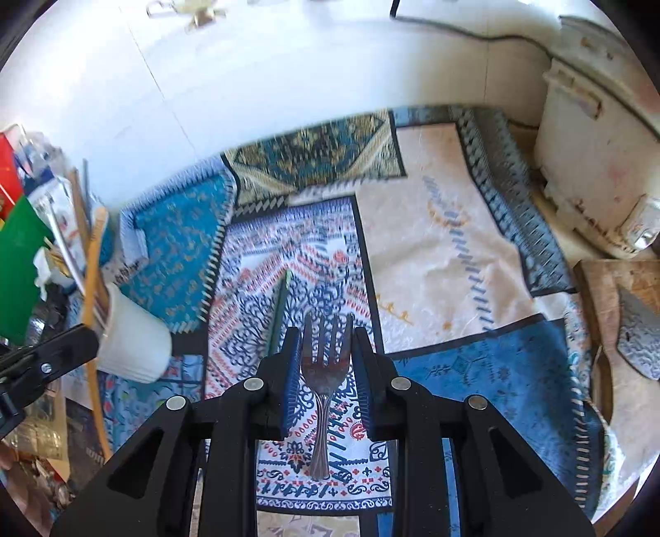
How far into the scene is pixel (x=154, y=129), counting from the camera? [cm] Answer in JSON.
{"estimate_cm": 27.5}
Give the depth of pixel (x=511, y=112) relative to the camera. [cm] Answer in JSON.
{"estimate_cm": 25.3}
What's the depth to pixel (x=137, y=446)? [cm] Answer in JSON.
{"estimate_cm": 4.3}
What's the range from the camera to pixel (x=161, y=239)? [cm] Answer in JSON.
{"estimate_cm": 35.2}
Estimate depth: pixel (x=404, y=218). [cm] Answer in JSON.
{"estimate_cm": 26.9}
